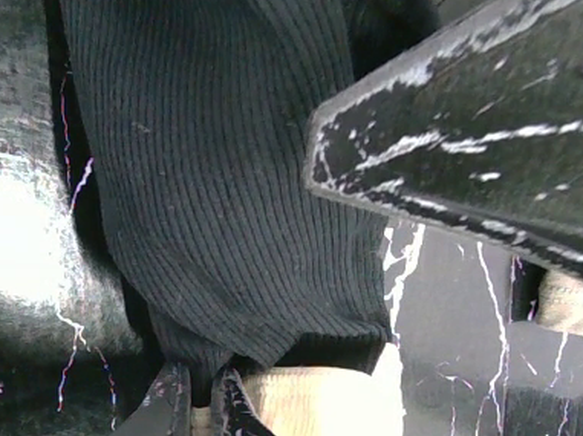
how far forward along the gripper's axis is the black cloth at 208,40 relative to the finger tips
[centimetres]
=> Approximately 2.4 cm
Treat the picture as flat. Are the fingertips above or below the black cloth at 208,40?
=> Below
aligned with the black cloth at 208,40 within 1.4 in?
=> No
